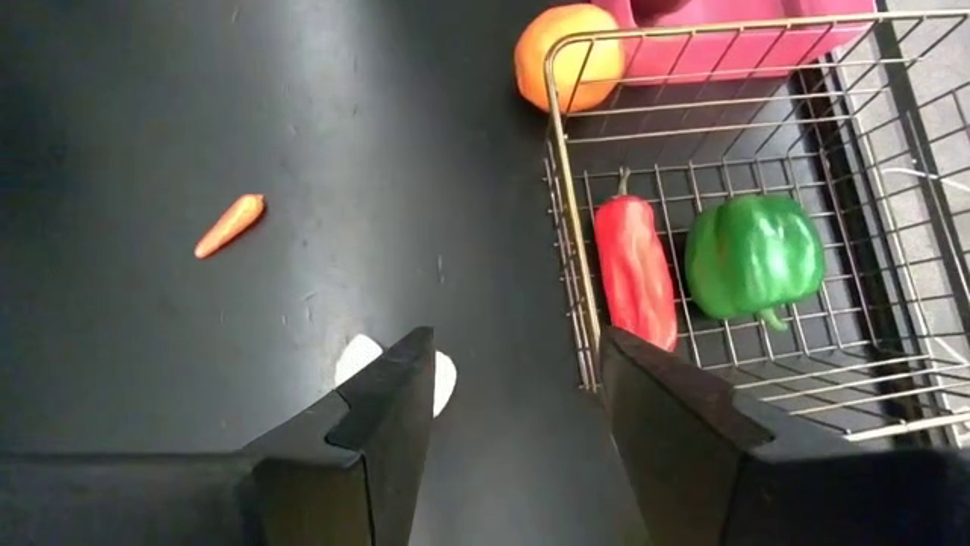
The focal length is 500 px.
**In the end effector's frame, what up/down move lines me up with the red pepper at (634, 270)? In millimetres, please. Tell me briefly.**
Shift 60 mm down.

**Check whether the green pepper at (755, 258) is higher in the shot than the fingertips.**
Yes.

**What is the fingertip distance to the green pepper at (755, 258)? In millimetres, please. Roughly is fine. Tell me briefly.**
Distance is 244 mm.

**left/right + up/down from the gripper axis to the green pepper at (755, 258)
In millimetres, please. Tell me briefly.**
You'd move 154 mm right and 42 mm down.

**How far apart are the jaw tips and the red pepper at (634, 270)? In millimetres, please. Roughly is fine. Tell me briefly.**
About 238 mm from the red pepper at (634, 270).

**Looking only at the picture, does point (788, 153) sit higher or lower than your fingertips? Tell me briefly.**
Point (788, 153) is higher in the picture.

